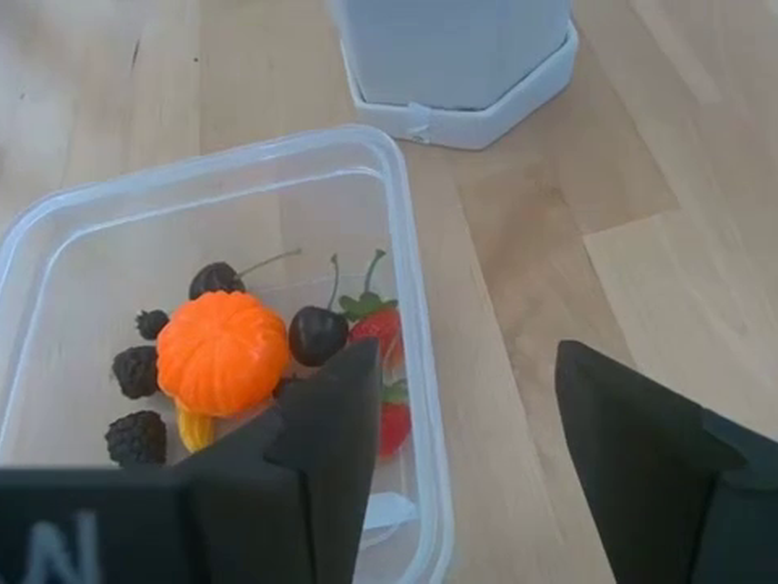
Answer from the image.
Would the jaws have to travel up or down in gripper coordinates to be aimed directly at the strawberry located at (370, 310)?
down
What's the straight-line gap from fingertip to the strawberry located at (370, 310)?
about 11.7 cm
